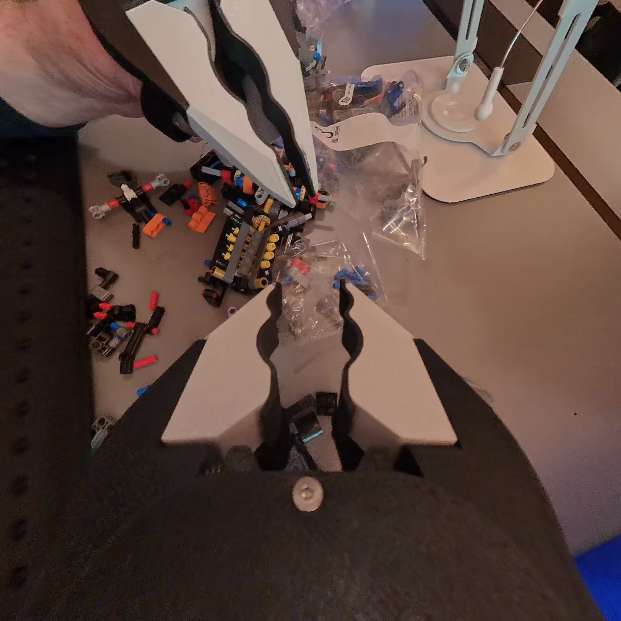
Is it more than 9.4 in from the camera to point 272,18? No.
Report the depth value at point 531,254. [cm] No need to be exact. Maybe 26 cm.
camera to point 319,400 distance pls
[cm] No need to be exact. Looks like 20 cm.
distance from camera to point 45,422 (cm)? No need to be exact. 17 cm from the camera.
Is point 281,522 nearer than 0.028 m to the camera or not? No.
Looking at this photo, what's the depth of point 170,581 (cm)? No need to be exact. 4 cm.
